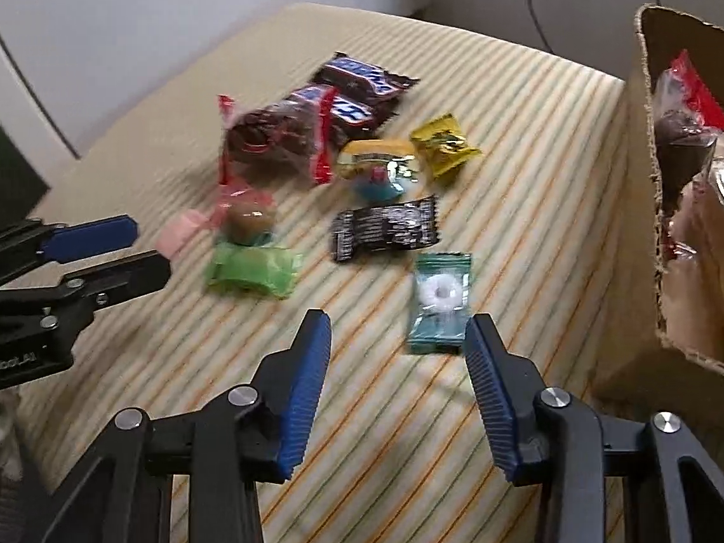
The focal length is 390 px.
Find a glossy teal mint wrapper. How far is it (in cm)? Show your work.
Pixel: (441, 301)
Endpoints: (411, 301), (469, 306)
Size in the image = √((469 − 411)² + (306 − 301)²) = 58 px
Actual size ≈ 2.5 cm
Distance from the camera = focal length × actual size / size in the image = 390 × 2.5 / 58 = 16.8 cm
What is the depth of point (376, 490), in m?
0.119
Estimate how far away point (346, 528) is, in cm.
11.0
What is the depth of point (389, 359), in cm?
15.1
